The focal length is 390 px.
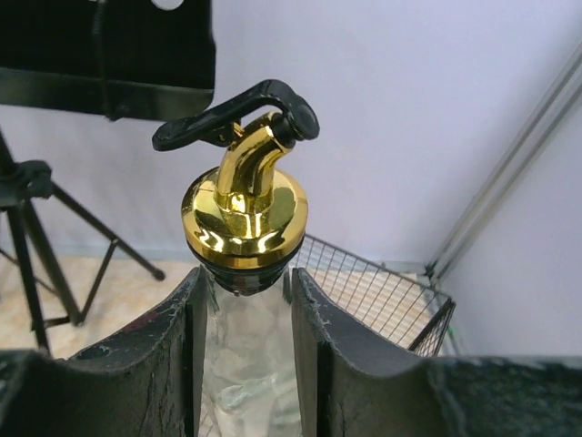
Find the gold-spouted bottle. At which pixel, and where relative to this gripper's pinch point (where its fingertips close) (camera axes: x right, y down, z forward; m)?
[245, 214], offset (0.003, -0.023, -0.044)

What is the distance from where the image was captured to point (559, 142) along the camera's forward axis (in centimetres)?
54.2

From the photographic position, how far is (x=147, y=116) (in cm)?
26.5

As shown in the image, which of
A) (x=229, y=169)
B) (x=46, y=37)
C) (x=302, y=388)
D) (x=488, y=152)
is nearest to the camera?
(x=229, y=169)

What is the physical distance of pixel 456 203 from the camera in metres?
0.687

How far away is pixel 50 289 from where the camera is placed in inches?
21.77

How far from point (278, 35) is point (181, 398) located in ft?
1.497

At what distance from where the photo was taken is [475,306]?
0.690 meters

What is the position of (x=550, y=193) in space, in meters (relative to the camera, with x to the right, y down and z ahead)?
(0.348, -0.034, 0.551)

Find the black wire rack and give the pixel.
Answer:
[372, 287]

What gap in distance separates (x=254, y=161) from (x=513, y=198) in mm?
629

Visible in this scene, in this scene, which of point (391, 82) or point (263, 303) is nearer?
point (263, 303)

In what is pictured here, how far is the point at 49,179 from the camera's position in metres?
0.375

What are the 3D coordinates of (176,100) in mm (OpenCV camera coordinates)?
(-78, -80, 263)

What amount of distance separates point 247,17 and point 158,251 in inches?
17.08

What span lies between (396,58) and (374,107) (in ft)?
0.228

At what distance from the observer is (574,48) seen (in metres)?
0.503

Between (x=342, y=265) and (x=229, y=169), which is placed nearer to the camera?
(x=229, y=169)

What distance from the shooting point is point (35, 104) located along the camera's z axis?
249mm
